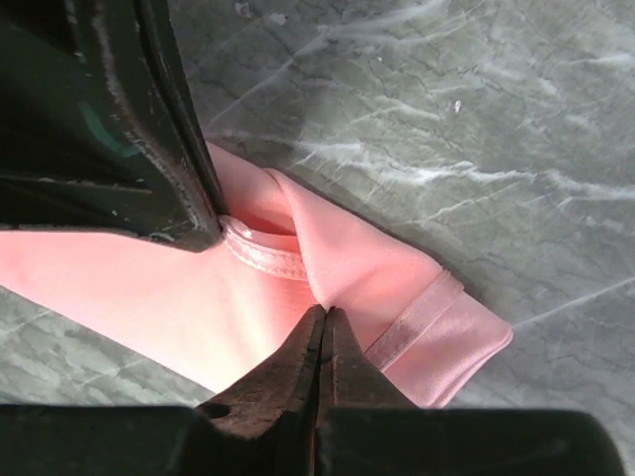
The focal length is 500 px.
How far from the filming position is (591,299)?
150mm

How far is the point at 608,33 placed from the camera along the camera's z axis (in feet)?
0.41

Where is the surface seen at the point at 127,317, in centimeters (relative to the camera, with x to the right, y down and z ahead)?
(-6.8, 2.9, 18.3)

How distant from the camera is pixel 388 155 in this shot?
0.492ft

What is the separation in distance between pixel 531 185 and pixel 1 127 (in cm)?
13.0

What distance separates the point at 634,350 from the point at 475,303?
0.06 meters

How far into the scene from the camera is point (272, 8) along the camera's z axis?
14.3cm

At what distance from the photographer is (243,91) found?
0.15 metres

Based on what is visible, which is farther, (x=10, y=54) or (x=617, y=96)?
(x=617, y=96)

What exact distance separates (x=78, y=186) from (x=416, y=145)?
9.0 cm

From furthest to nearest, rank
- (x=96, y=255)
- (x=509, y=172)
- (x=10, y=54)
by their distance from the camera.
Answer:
(x=96, y=255), (x=509, y=172), (x=10, y=54)

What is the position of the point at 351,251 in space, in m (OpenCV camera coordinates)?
(0.010, 0.004, 0.144)

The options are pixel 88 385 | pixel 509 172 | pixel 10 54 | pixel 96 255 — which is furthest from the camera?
pixel 88 385

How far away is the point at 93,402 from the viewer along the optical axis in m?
0.23

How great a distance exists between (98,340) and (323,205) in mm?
122

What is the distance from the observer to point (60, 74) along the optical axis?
8.9cm

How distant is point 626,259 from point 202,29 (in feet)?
0.47

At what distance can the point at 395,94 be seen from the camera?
5.63 inches

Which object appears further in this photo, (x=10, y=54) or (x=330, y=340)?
(x=330, y=340)

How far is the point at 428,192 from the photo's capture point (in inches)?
5.94

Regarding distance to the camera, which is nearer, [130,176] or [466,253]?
[130,176]

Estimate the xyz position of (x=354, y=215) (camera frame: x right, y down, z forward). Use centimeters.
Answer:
(1.2, -0.7, 16.0)
